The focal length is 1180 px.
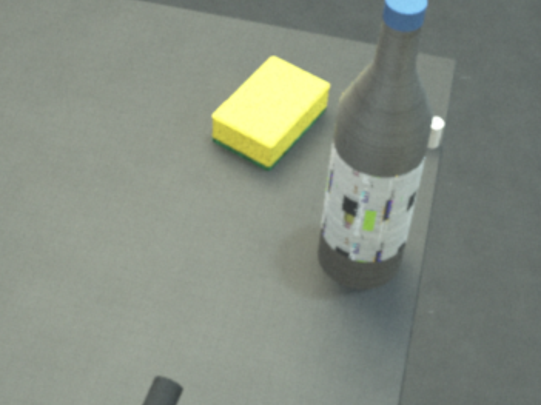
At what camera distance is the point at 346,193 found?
0.969 meters

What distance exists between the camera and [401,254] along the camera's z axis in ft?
3.434

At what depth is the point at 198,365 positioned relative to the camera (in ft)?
3.258

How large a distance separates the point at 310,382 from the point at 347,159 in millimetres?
191

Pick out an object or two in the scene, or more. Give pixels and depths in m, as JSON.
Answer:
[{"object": "bottle", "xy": [378, 154], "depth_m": 0.919}, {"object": "sponge", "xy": [270, 113], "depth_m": 1.136}]

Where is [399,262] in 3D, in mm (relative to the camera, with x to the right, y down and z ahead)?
(115, 53, 1056)

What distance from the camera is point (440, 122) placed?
3.781 feet

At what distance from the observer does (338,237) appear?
101.4 cm

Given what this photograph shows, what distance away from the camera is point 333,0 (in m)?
2.300

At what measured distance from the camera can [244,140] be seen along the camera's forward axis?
1.126 meters

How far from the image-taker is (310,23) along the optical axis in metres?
2.252

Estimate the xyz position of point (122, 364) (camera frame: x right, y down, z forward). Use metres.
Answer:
(-0.123, 0.134, 0.989)
